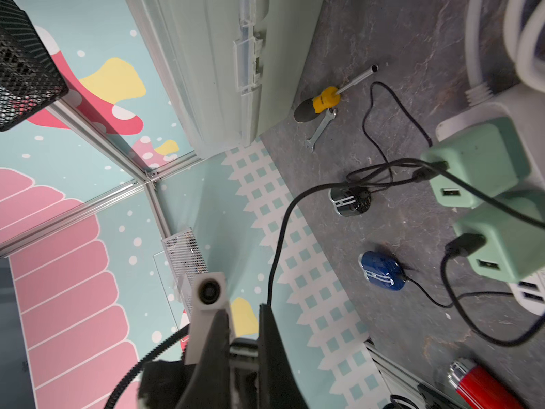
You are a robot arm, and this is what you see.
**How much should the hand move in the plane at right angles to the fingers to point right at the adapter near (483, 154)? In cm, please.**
Right by 14.8 centimetres, then up by 4.8 centimetres

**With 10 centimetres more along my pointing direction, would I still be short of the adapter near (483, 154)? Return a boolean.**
False

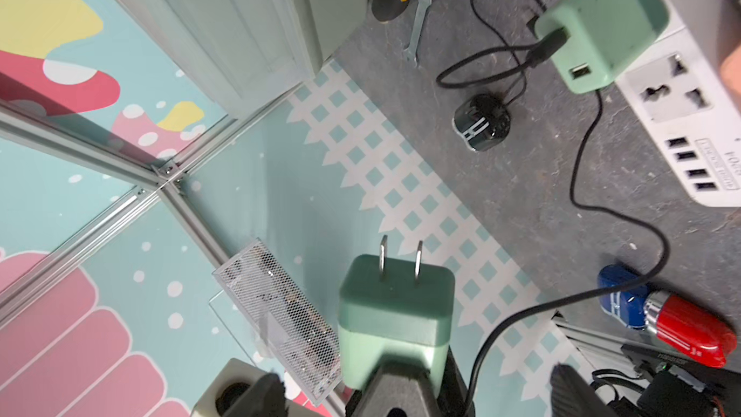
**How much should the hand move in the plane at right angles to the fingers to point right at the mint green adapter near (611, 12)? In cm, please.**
Right by 8.4 centimetres, then up by 8.5 centimetres

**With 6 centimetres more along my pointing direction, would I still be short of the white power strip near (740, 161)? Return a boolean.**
True

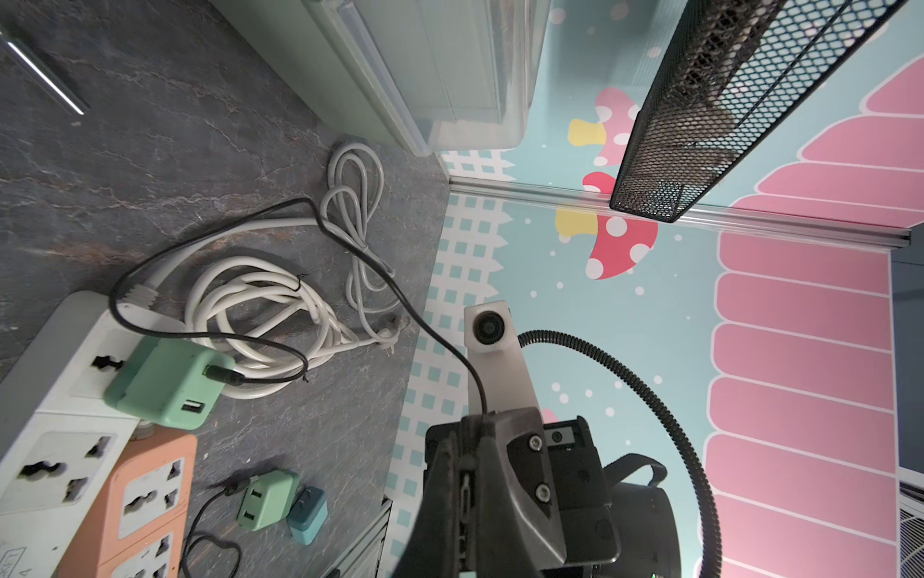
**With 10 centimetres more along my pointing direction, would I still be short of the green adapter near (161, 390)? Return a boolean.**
False

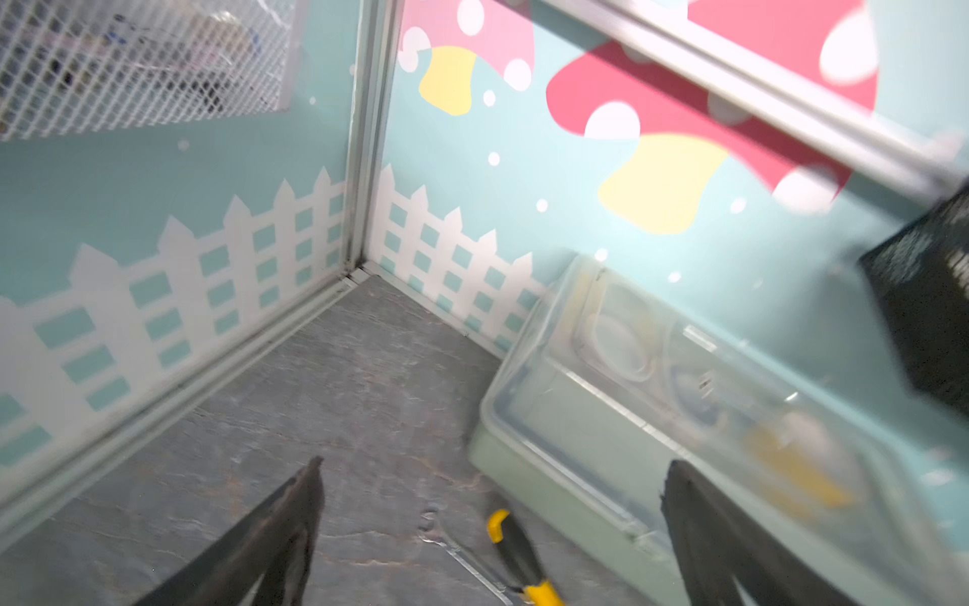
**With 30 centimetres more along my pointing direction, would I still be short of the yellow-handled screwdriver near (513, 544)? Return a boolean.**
False

